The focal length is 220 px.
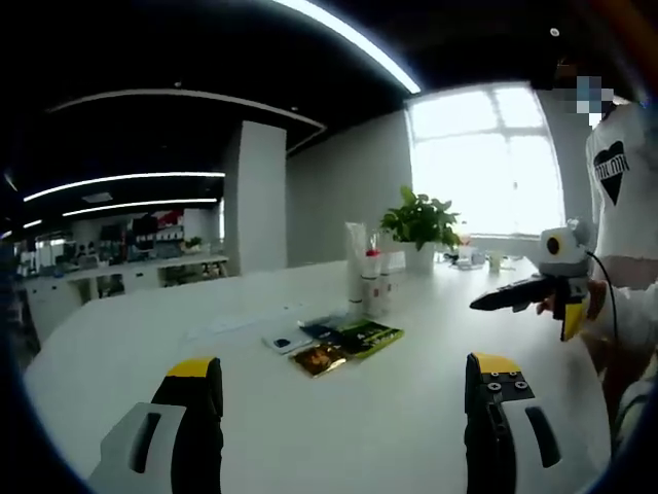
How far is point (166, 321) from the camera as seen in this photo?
36.4 centimetres

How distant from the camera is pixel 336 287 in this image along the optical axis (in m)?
0.686

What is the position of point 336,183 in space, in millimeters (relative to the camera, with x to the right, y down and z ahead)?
(-16, -1086, 3000)

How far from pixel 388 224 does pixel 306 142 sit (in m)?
3.068

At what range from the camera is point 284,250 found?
2.994 meters

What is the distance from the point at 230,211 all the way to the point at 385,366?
2.898 meters

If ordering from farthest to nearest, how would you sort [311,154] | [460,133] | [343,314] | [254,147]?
[311,154], [254,147], [460,133], [343,314]

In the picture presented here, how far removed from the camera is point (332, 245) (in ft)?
10.329

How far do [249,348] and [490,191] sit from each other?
95.87 inches

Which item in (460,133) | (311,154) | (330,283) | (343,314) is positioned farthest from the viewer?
(311,154)

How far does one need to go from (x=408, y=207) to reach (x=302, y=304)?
2.100 feet

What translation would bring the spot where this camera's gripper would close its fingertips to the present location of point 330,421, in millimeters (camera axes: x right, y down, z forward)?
(-4, 101, 39)

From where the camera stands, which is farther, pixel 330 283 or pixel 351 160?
pixel 351 160

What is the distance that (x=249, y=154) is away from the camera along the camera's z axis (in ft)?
8.088

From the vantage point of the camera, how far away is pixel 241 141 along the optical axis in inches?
92.86

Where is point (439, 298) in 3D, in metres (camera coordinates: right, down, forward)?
(0.264, 0.102, 0.517)

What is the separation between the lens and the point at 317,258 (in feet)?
11.115

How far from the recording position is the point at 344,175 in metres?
2.887

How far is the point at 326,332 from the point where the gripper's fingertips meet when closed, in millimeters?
241

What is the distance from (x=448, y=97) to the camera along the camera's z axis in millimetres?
1795

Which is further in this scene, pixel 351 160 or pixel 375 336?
pixel 351 160

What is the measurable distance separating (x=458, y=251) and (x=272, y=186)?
2529 mm

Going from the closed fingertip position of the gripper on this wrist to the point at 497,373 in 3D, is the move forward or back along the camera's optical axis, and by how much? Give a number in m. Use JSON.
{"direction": "back", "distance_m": 0.057}

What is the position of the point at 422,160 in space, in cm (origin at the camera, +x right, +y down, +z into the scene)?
(98.2, -115.9, 222.2)

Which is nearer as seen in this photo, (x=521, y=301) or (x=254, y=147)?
(x=521, y=301)

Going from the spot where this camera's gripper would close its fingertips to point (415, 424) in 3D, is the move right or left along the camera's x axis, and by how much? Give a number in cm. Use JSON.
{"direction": "right", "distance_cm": 7.4}

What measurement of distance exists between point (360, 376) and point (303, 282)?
1.826ft
